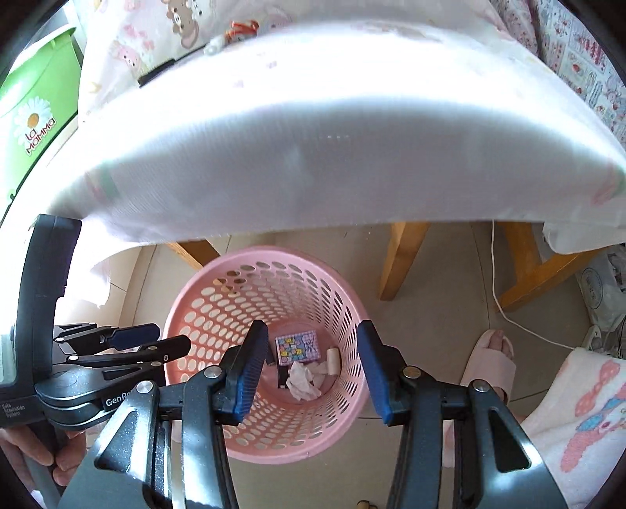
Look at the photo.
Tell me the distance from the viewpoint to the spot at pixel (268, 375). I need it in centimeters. 41.3 cm.
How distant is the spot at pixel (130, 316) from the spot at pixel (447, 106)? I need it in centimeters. 71.5 cm.
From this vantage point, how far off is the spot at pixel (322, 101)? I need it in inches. 1.7 in.
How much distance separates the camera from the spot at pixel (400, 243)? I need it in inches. 10.7 in.
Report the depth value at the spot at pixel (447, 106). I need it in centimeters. 4.0 cm.
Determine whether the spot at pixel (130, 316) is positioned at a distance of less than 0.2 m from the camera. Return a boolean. False
